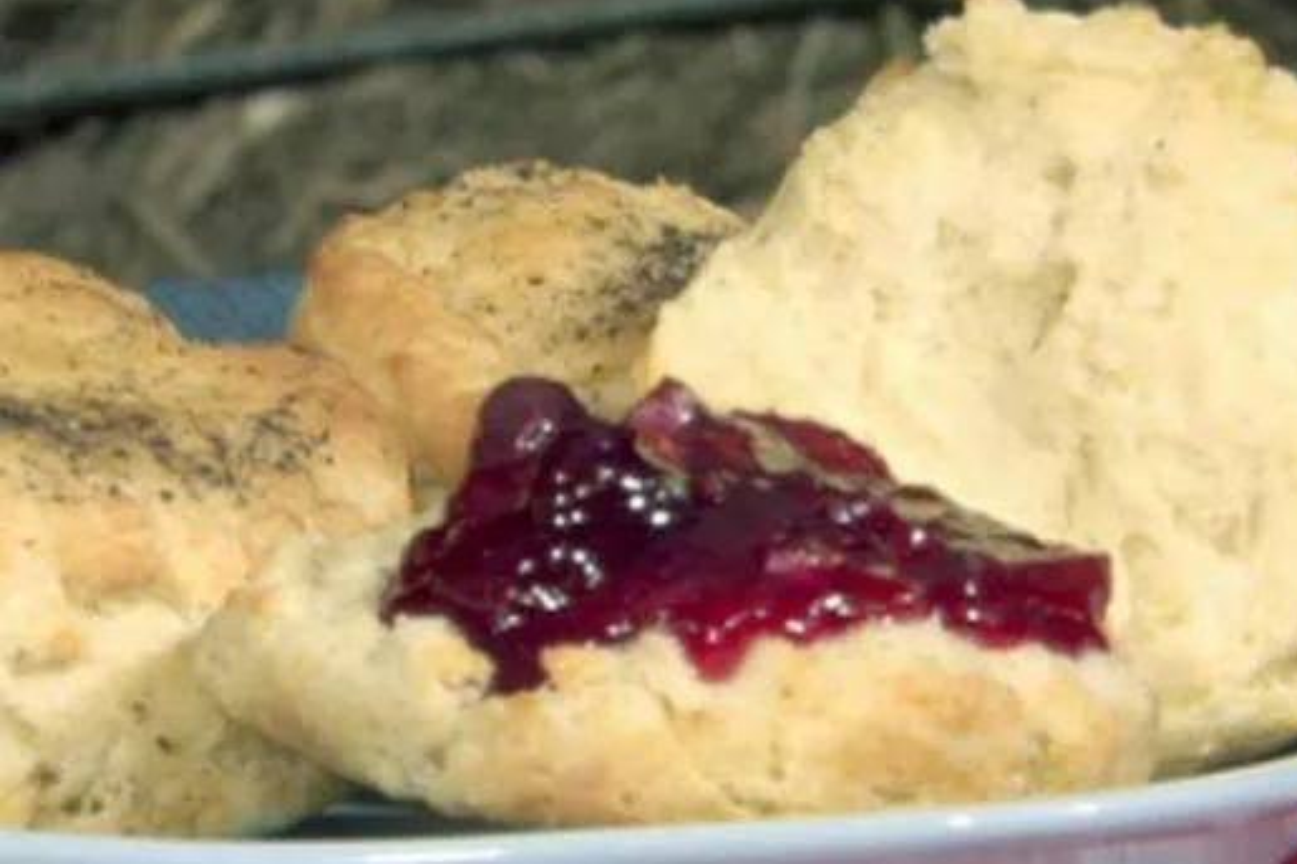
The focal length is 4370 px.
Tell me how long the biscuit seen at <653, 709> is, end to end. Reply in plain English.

Probably 6.4 cm.

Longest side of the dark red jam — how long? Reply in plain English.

That's around 4.9 cm.

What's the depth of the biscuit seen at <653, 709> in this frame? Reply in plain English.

29.4 cm.

